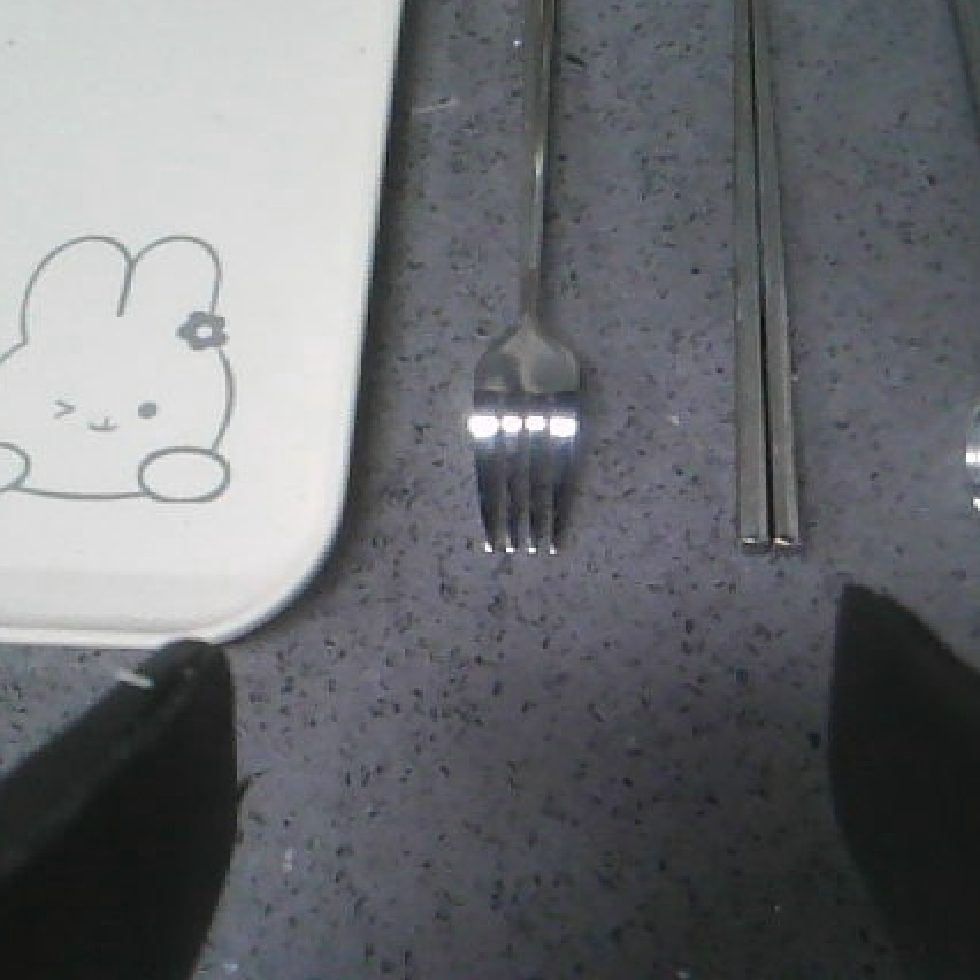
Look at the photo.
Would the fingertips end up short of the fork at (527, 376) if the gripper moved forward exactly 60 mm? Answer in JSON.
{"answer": true}
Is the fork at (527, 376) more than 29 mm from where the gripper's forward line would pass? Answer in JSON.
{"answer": false}
